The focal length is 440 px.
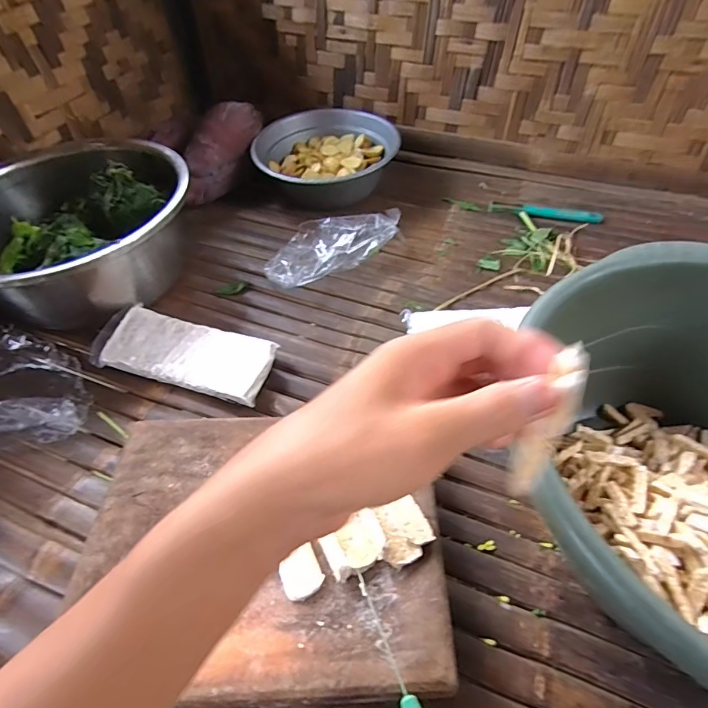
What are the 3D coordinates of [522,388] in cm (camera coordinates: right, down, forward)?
(6.7, 1.4, 17.6)

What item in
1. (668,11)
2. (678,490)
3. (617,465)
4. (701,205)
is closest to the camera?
(678,490)

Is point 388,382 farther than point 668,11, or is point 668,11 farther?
point 668,11

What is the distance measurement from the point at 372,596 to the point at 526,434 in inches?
8.25

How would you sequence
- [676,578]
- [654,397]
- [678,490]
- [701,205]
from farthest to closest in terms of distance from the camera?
[701,205] > [654,397] > [678,490] > [676,578]

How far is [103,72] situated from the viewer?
71.4cm

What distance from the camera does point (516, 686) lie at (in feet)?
1.075

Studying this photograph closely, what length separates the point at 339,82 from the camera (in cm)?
80.2

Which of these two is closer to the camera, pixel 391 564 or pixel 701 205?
pixel 391 564

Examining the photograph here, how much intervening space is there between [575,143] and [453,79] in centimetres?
22.8

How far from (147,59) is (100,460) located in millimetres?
718

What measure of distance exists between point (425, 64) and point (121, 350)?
65.2 cm

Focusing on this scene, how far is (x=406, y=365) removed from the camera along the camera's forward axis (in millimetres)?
185

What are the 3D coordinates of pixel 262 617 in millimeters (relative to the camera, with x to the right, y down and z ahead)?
(-68, 195, 327)

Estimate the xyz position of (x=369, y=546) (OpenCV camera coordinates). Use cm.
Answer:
(1.3, 15.3, 35.2)

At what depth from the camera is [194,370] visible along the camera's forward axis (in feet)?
1.619

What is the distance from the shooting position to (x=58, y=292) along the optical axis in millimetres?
537

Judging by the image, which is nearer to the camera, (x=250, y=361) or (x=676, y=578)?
(x=676, y=578)

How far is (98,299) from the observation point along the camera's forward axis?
0.532 meters

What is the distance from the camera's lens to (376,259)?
0.644m

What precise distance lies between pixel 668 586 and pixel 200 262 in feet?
2.053

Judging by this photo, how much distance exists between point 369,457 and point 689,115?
0.783m

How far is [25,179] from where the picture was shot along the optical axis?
2.009 feet
